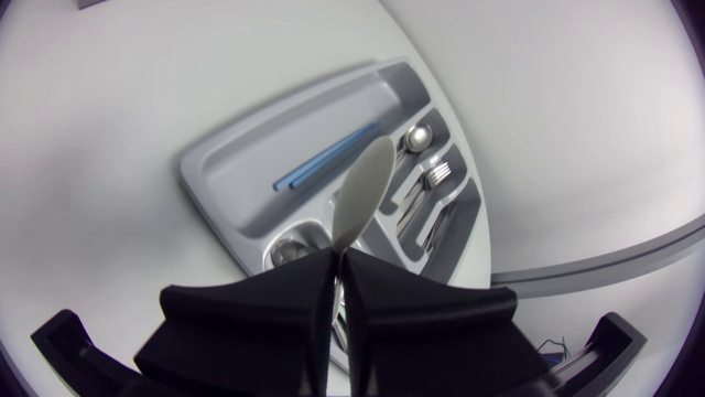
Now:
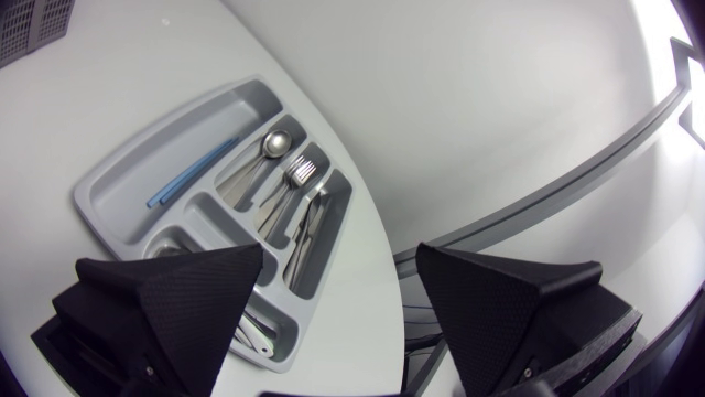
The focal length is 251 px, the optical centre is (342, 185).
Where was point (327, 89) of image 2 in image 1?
[463, 86]
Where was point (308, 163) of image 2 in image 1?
[445, 165]
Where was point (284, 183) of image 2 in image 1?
[419, 183]
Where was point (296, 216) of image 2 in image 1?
[429, 223]
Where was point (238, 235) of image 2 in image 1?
[376, 240]
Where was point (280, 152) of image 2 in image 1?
[420, 148]
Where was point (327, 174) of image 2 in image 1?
[464, 183]
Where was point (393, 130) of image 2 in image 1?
[521, 144]
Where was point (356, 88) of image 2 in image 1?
[492, 92]
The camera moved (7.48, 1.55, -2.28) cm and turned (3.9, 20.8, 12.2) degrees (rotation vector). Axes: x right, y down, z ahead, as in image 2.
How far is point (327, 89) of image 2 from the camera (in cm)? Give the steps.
In image 1: (463, 86)
Lens distortion: too large to triangulate
Depth: about 64.1 cm
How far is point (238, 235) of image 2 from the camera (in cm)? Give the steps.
In image 1: (376, 240)
Lens distortion: too large to triangulate
Depth: about 26.3 cm
